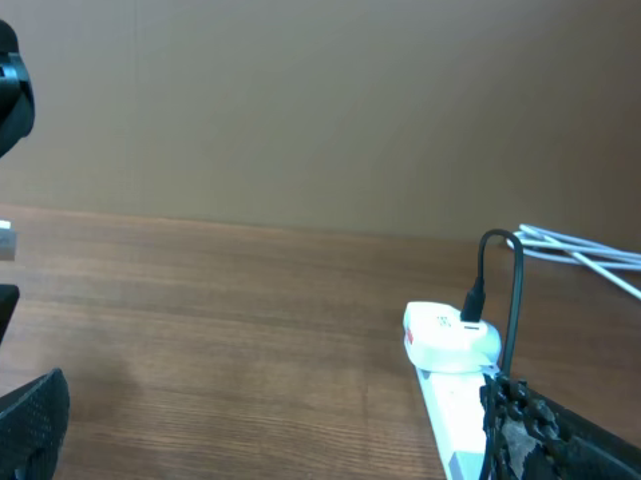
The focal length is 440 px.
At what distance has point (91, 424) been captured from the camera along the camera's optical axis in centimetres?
29.6

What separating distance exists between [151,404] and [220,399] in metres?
0.05

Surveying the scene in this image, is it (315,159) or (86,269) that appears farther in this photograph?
(315,159)

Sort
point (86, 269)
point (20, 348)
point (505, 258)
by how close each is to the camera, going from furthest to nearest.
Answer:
point (505, 258)
point (86, 269)
point (20, 348)

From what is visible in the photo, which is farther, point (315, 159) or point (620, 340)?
point (315, 159)

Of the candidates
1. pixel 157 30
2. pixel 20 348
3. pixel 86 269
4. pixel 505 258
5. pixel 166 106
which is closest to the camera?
pixel 20 348

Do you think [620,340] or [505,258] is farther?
[505,258]

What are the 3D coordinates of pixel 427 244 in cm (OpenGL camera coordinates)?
(15.3, -0.6, -64.7)

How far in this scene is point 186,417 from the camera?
31.3 centimetres

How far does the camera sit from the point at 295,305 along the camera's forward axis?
1.520 ft

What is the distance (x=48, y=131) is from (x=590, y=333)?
0.72 meters

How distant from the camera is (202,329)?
40.8 centimetres

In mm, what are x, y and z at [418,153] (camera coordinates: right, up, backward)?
(133, 120, -612)

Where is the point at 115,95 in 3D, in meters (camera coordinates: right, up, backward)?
(-0.276, 0.195, -0.558)

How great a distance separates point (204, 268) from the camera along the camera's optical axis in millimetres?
511

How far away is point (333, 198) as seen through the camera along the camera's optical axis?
0.63m

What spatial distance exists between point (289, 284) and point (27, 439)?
1.404ft

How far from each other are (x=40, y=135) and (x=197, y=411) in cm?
48.4

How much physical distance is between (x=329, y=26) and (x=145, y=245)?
363mm

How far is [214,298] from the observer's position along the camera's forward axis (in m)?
0.46

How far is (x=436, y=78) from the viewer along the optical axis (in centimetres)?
57.1

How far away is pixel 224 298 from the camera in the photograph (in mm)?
458

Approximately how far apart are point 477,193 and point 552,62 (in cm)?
18.5
